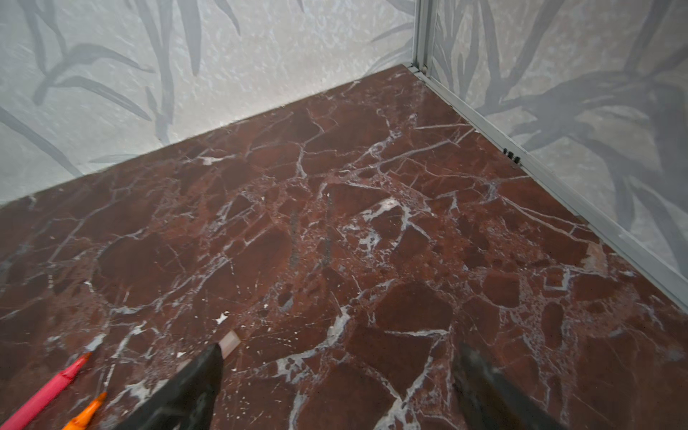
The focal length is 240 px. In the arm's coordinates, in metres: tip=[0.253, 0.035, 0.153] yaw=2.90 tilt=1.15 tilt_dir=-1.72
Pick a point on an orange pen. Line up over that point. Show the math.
Orange pen: at (99, 400)
Spot straight below the gripper: (368, 391)
Error right in the image ≈ -0.264 m
Error up in the image ≈ -0.001 m
Image right, in the arm's axes = (cos(yaw), sin(yaw)) = (cos(2.90), sin(2.90)) = (-0.971, 0.239)
Image up, in the arm's axes = (-sin(yaw), cos(yaw)) = (-0.239, -0.971)
Move = error right · image right + error up · image up = -0.264 · (-0.971, 0.239) + (-0.001) · (-0.239, -0.971) = (0.257, -0.062) m
Target = tip + move = (0.253, 0.035) + (0.257, -0.062) = (0.510, -0.027) m
Distance to move = √(0.257² + (-0.062)²) = 0.264 m
Already lined up (within 0.02 m)? 0.264 ≥ 0.02, so no
